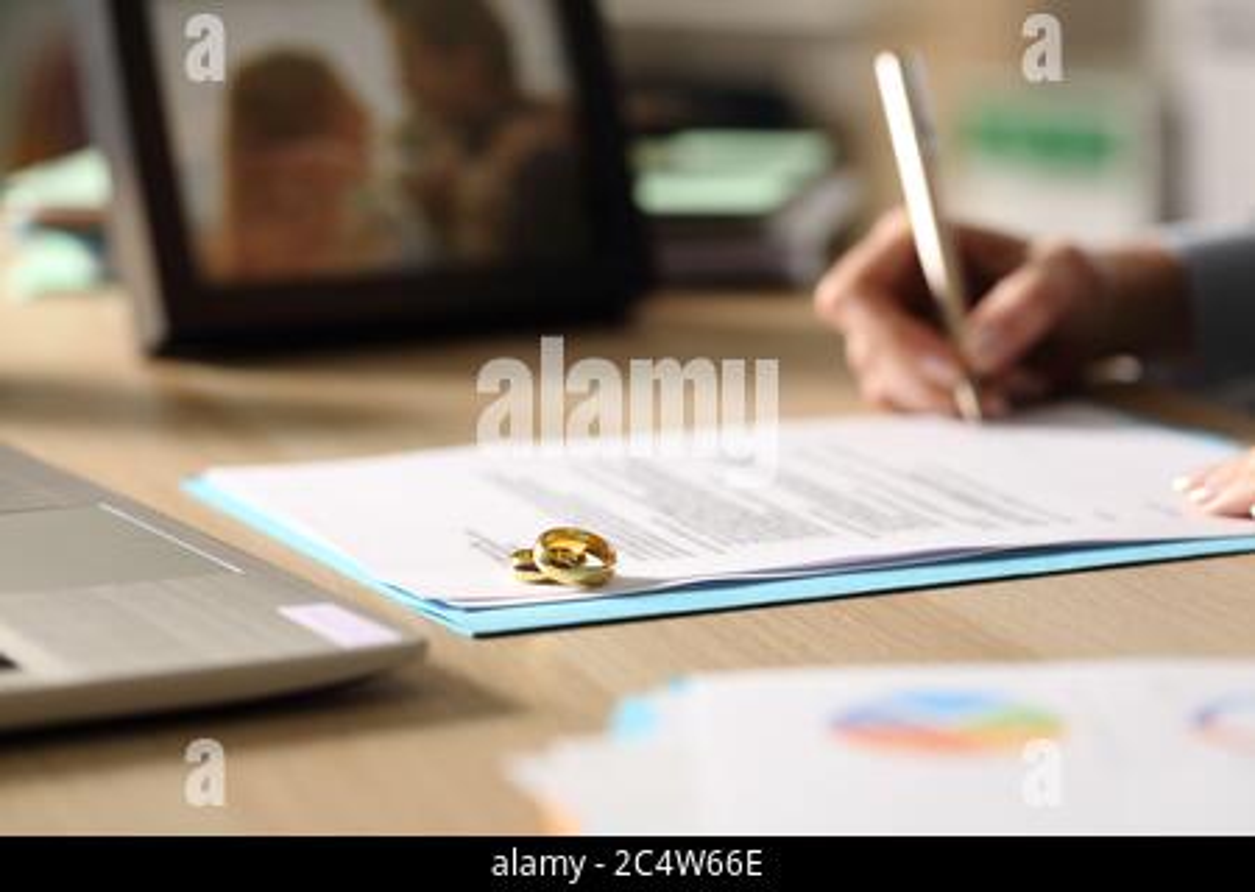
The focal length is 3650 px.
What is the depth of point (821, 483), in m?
1.04
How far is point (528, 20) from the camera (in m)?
1.31
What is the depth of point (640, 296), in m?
1.32
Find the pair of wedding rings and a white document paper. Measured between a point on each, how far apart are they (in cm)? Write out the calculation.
Pair of wedding rings: at (567, 558), depth ≈ 94.5 cm
White document paper: at (748, 522), depth ≈ 100.1 cm
Offset across the image ≈ 5.0 cm
Depth offset = 100.1 - 94.5 = 5.6 cm
Straight-line distance = √(offset across the image² + depth offset²) = √(5.0² + 5.6²) = 7.5 cm
